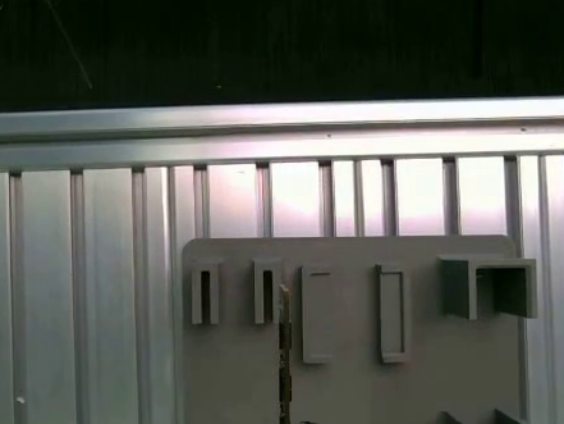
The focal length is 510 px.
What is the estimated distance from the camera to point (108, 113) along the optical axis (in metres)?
0.318

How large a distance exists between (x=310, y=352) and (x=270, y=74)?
91.5 centimetres

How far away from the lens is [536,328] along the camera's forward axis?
32.5 cm

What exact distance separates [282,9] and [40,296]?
98.3 cm

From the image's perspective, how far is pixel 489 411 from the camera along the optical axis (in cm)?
31.2

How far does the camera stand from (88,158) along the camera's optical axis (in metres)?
0.317

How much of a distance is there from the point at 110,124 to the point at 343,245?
0.538 ft

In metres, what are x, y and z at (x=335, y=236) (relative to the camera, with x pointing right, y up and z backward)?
(0.033, -0.016, -0.321)

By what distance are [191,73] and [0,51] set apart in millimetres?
424

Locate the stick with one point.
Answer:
(284,359)

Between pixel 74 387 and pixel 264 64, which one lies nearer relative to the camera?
pixel 74 387

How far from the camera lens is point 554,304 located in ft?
1.077

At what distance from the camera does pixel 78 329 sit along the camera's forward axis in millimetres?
307

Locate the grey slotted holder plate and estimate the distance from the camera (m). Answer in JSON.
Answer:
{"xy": [354, 422], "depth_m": 0.307}

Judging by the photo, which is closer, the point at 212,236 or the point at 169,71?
the point at 212,236

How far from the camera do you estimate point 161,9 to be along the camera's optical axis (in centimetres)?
112.4

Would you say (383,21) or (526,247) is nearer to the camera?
(526,247)

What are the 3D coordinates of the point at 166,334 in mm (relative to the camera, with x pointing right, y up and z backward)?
(-72, -77, -310)

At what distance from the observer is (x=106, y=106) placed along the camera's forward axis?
43.59 inches
